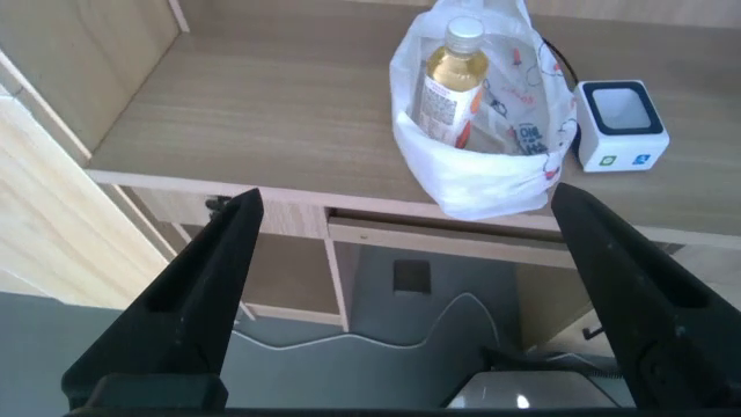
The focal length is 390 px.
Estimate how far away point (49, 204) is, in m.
0.578
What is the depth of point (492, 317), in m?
1.058
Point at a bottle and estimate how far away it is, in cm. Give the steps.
Location: (459, 61)
Endpoints: (426, 74), (481, 86)
Size in pixels = √((481 - 426)² + (86 - 74)²) = 56 px
Real size ≈ 5.7 cm
Distance from the camera = focal length · real size / size in pixels = 390 · 5.7 / 56 = 39.7 cm
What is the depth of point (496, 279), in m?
1.122
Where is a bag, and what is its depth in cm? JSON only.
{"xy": [482, 185], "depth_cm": 38.0}
